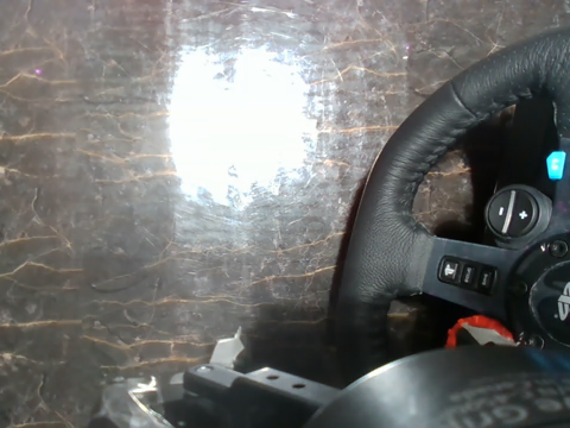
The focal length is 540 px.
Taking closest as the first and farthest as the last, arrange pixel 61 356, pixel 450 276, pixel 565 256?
pixel 565 256
pixel 450 276
pixel 61 356

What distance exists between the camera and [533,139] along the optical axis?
311 millimetres

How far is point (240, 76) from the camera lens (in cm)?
42.1

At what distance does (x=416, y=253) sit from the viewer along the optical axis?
328 mm

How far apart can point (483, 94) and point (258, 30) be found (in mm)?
193

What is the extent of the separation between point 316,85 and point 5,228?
26.9 centimetres

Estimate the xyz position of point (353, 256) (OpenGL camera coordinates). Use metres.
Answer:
(0.044, -0.027, -0.351)

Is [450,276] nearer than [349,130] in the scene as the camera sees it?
Yes

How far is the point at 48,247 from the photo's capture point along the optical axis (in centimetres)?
41.6

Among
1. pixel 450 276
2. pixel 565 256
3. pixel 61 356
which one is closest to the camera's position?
pixel 565 256

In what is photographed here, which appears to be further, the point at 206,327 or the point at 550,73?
the point at 206,327

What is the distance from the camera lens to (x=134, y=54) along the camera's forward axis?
1.367 ft

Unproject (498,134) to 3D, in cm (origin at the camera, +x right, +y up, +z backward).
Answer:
(16.5, 6.1, -43.0)

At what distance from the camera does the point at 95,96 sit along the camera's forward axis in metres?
0.416

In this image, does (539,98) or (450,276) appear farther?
(450,276)

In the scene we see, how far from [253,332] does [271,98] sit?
0.185 m

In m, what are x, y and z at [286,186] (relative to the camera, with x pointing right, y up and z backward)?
(0.001, 0.022, -0.425)

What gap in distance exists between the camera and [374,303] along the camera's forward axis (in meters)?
0.350

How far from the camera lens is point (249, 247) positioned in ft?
1.389

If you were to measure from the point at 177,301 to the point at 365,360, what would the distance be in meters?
0.152

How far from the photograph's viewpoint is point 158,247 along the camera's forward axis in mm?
420

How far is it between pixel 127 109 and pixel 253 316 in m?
0.191

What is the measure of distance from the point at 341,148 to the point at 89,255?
0.216 meters
